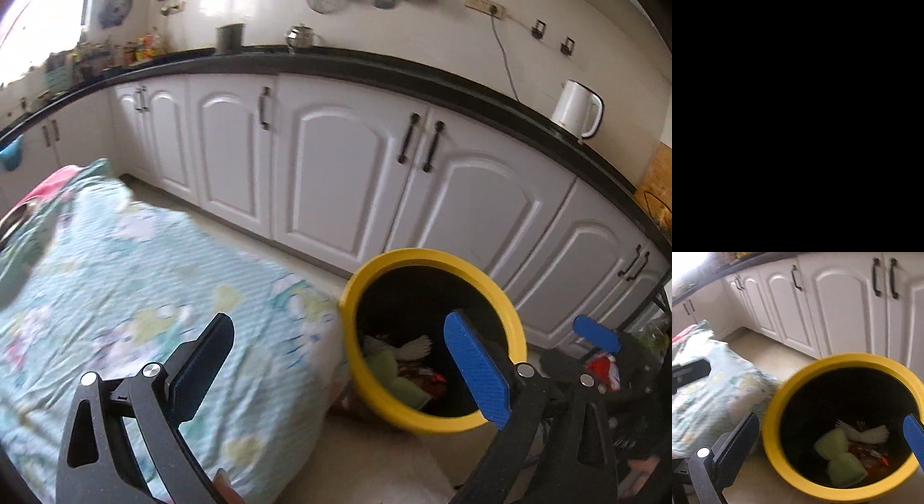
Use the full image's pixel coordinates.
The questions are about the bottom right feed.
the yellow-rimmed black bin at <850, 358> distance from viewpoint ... 342 millimetres
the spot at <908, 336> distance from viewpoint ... 483 millimetres
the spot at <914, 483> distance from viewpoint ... 468 millimetres
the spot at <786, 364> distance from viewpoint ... 1256 millimetres
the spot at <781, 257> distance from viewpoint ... 688 millimetres
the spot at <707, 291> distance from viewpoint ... 1432 millimetres
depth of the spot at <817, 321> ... 808 millimetres
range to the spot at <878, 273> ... 424 millimetres
